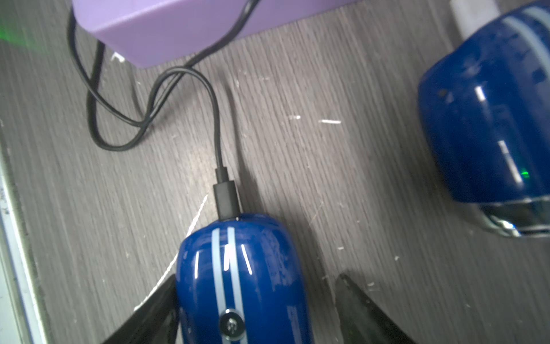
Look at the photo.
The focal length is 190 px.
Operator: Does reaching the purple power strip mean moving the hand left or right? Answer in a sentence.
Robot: Measured against the claw, the purple power strip lies left.
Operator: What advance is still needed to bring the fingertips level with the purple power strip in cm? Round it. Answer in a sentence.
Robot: The forward distance from the fingertips along the gripper's axis to the purple power strip is 4 cm.
